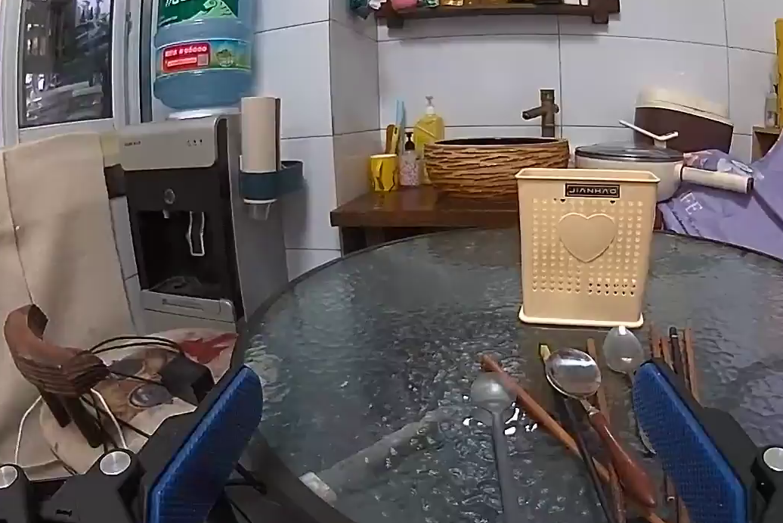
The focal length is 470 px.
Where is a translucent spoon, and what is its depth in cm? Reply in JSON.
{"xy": [490, 396], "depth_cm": 34.2}
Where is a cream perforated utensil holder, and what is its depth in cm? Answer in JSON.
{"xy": [588, 246], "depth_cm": 44.3}
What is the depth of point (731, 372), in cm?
34.8
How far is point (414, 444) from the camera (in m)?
0.30
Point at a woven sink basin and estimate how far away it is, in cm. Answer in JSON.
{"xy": [496, 169], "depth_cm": 106.3}
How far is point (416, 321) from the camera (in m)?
0.50
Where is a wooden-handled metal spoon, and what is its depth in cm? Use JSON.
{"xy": [575, 375], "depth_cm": 33.4}
